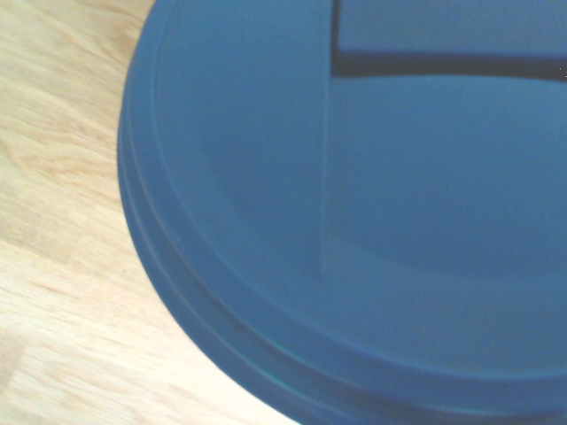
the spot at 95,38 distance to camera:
0.418 metres
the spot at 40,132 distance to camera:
0.402 metres
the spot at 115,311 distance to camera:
0.400 metres
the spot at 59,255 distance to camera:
0.397 metres
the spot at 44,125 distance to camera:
0.404 metres
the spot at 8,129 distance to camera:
0.398 metres
